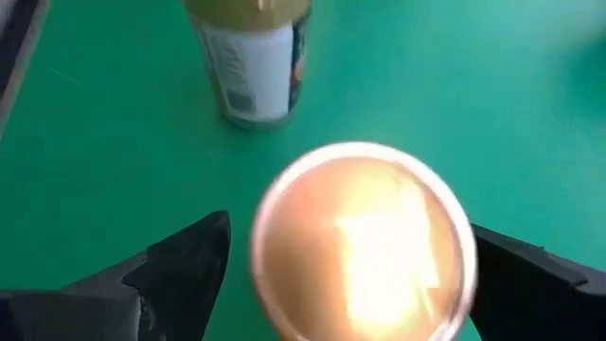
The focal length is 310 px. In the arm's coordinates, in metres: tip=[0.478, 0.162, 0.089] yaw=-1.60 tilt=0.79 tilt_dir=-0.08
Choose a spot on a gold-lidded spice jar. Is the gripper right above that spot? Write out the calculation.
Gold-lidded spice jar: at (363, 240)
Going straight down, the gripper lands at: (335, 223)
Gap right in the picture ≈ 0.002 m
Gap up in the picture ≈ -0.012 m
Picture right, in the arm's axes = (cos(yaw), sin(yaw)) = (cos(-1.60), sin(-1.60)) = (-0.029, -1.000)
Picture up, in the arm's axes = (-sin(yaw), cos(yaw)) = (1.000, -0.029)
Move = gap right * picture right + gap up * picture up = 0.002 * (-0.029, -1.000) + (-0.012) * (1.000, -0.029) = (-0.012, -0.002) m
New position = tip + move = (0.478, 0.162) + (-0.012, -0.002) = (0.466, 0.160) m
Distance to move = sqrt((-0.012)^2 + (-0.002)^2) = 0.012 m
Lined up (within 0.02 m)? 0.012 < 0.02, so yes
